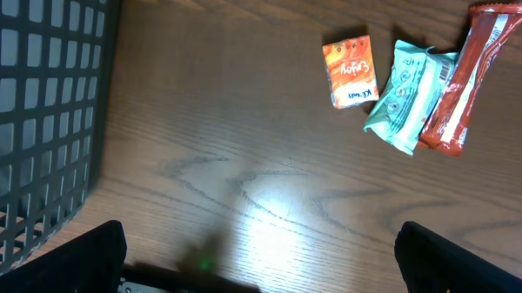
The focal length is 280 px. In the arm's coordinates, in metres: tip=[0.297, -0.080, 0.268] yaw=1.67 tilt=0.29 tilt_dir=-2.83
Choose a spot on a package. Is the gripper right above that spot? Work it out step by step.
Package: pixel (423, 69)
Going straight down, the gripper lands at: (272, 126)
Error right in the picture: about 0.172 m
Error up in the picture: about 0.072 m
Picture right, in the arm's axes = (cos(yaw), sin(yaw)) = (cos(1.67), sin(1.67)) = (-0.099, 0.995)
Picture up, in the arm's axes = (-sin(yaw), cos(yaw)) = (-0.995, -0.099)
Move = error right * picture right + error up * picture up = 0.172 * (-0.099, 0.995) + 0.072 * (-0.995, -0.099) = (-0.089, 0.164) m
Target = tip + move = (0.297, -0.080) + (-0.089, 0.164) = (0.208, 0.084) m
Distance to move = sqrt((-0.089)^2 + 0.164^2) = 0.187 m
Lined up (within 0.02 m)? 0.187 >= 0.02, so no
